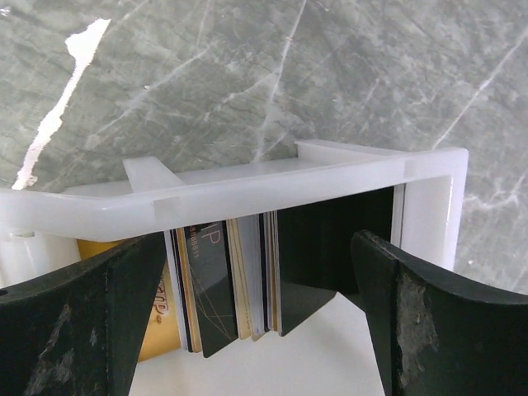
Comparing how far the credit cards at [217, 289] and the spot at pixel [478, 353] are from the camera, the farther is the credit cards at [217, 289].
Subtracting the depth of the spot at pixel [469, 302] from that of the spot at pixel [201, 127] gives 10 centimeters.
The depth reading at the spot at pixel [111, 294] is 10 centimeters.
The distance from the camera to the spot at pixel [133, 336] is 11 centimeters.
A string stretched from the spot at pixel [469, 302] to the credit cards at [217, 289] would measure 12 centimeters.
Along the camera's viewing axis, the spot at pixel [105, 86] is 14 centimeters out.
